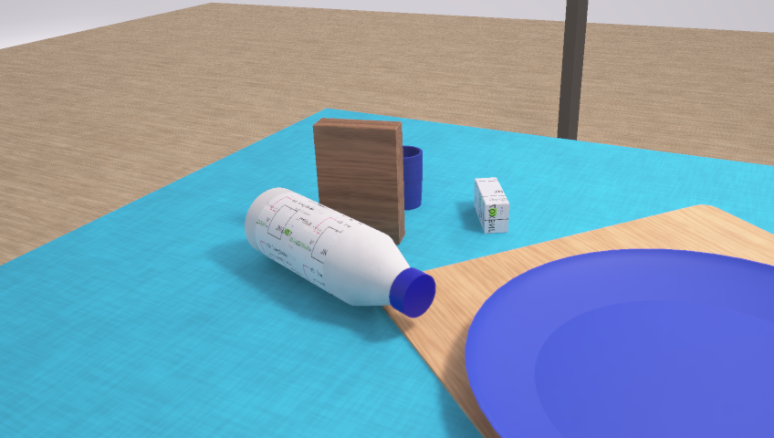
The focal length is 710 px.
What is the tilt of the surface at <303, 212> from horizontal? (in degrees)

14

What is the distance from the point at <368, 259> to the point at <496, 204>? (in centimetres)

16.4

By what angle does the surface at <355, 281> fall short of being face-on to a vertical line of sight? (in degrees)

80

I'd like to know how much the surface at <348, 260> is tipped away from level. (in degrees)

54

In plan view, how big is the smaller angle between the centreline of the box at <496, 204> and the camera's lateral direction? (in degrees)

87

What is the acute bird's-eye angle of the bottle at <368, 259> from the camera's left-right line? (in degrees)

48

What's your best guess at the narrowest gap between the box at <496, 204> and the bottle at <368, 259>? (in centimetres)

11.5

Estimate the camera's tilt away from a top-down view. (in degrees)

65

